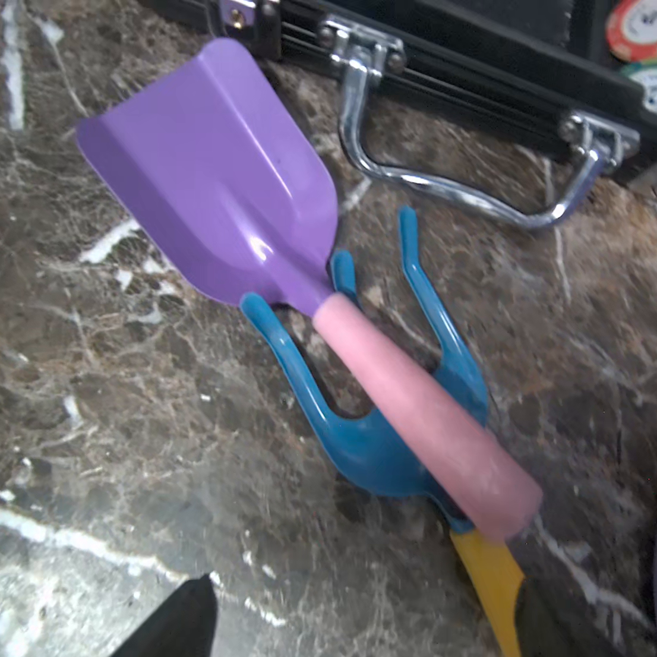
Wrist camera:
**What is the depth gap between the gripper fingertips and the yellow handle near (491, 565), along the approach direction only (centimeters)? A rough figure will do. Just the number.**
4

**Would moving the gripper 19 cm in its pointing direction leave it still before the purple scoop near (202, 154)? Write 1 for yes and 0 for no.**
0

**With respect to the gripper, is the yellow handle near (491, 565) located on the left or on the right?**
right

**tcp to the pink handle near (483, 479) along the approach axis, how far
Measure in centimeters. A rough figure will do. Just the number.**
4

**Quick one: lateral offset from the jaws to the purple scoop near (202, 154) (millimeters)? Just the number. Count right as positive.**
-63

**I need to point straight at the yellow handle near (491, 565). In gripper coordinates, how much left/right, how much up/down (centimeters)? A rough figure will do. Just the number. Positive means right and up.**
[5, -4]

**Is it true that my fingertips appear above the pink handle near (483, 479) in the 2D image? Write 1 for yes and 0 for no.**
0

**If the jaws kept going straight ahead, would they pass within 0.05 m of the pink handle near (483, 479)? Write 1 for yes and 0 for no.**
1

